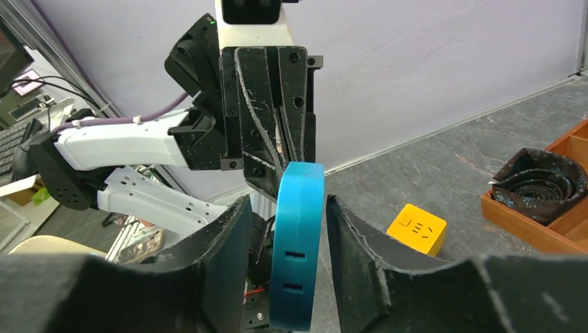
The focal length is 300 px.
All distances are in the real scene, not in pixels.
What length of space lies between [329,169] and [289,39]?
0.603 m

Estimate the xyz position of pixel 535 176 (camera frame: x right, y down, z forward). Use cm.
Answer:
(34.6, 1.3, 42.2)

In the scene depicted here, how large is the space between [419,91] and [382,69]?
0.108 metres

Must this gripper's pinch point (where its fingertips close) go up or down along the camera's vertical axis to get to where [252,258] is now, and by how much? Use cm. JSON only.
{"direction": "down", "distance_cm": 13.4}

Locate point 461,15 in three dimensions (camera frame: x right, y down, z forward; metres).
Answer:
(0.340, -0.305, 0.597)

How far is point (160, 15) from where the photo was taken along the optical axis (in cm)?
57.0

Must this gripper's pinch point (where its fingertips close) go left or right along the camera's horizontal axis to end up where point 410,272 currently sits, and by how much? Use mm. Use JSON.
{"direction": "right", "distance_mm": 19}

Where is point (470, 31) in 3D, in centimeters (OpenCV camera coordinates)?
(36.8, -28.1, 61.5)

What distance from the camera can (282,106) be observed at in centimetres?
20.9

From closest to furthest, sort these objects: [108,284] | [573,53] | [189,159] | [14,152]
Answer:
[108,284] → [189,159] → [14,152] → [573,53]

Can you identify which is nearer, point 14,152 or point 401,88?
point 14,152

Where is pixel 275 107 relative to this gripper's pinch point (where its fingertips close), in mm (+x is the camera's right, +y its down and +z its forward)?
(-10, -59, 61)

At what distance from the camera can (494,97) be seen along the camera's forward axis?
70.4 cm

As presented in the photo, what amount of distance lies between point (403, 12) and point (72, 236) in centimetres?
325.1

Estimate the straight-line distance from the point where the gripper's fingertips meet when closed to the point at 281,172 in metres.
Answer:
0.038

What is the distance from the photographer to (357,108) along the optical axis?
712 mm

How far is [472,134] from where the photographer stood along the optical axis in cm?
61.1

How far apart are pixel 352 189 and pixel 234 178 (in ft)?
1.111

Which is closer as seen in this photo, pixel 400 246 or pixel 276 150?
pixel 400 246

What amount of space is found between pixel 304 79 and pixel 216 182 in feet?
2.178

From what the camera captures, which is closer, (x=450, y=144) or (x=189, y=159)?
(x=189, y=159)

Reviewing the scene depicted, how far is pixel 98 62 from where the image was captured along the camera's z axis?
61.8 centimetres

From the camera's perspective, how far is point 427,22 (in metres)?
0.604

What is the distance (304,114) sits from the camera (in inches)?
8.15

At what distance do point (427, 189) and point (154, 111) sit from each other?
605 millimetres

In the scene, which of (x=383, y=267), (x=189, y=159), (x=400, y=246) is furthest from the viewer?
(x=189, y=159)

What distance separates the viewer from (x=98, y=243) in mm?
2415
